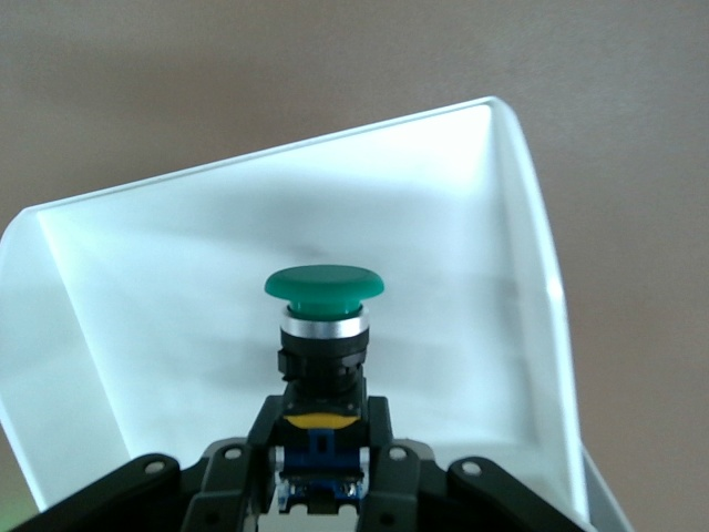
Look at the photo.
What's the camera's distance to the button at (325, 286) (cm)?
13.6 cm.
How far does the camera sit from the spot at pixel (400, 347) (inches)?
10.4 in.
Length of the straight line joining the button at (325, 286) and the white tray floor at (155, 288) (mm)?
174 mm.
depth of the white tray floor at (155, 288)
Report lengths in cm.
26.6 cm.
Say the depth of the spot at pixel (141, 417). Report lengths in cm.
27.9 cm.
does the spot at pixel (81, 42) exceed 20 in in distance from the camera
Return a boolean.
False
